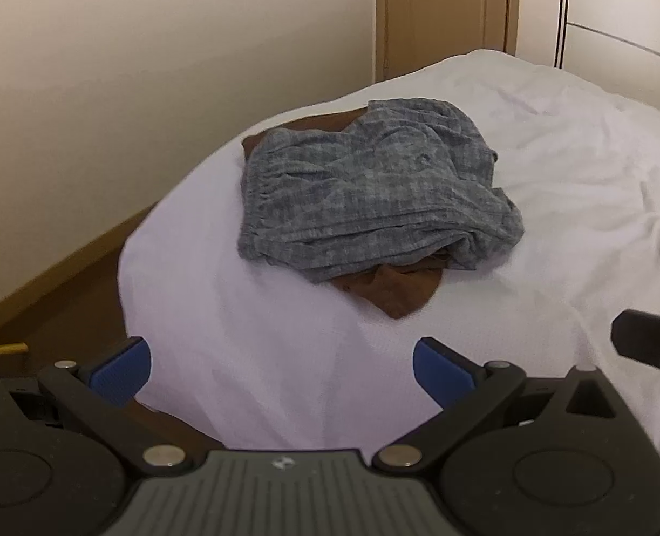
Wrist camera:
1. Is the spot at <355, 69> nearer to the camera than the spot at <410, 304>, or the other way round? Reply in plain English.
From the camera's viewpoint, the closer of the spot at <410, 304> and the spot at <355, 69> is the spot at <410, 304>.
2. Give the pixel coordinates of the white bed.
<588, 202>
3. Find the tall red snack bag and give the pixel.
This image doesn't seem to have a tall red snack bag in it.
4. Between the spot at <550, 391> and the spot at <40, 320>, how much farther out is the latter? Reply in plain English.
Relative to the spot at <550, 391>, the spot at <40, 320> is further back by 109.5 centimetres.
